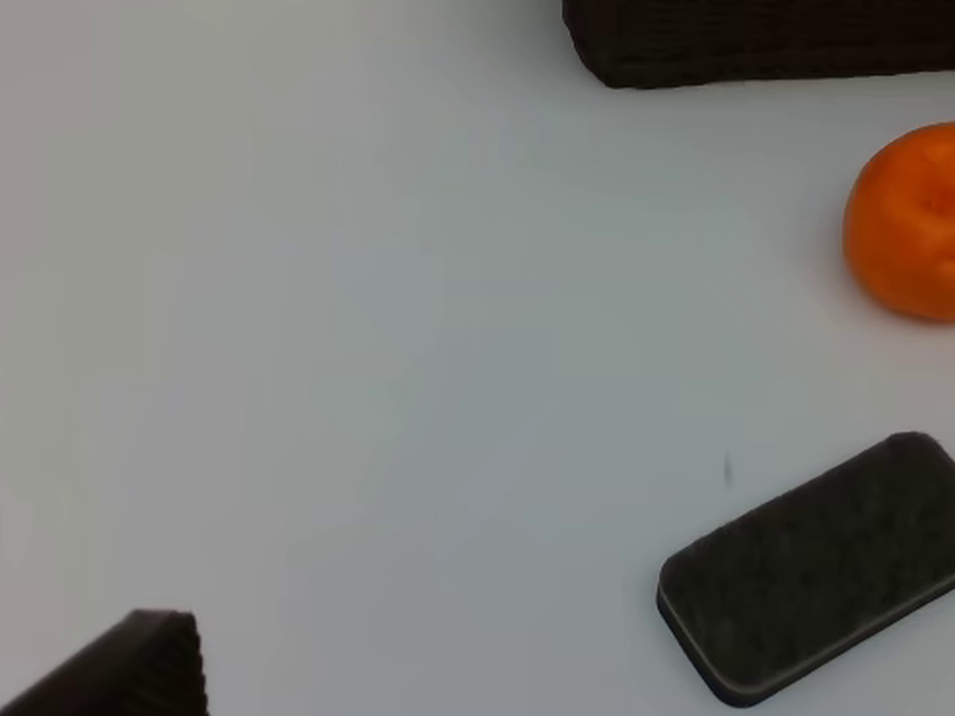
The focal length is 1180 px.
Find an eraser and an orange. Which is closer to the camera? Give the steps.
Eraser: pixel (833, 561), depth ≈ 37.9 cm
Orange: pixel (950, 220), depth ≈ 42.0 cm
Comparison: 37.9 < 42.0
Answer: eraser
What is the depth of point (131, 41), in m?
0.538
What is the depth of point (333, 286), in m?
0.461
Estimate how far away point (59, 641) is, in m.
0.381
